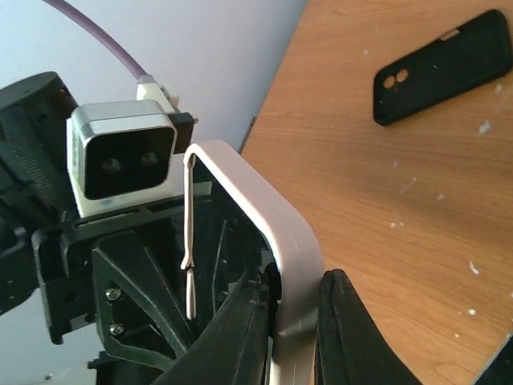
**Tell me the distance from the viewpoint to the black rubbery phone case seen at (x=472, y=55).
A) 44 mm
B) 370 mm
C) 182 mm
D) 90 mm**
B)

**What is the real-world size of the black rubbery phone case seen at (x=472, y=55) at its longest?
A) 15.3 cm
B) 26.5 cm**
A)

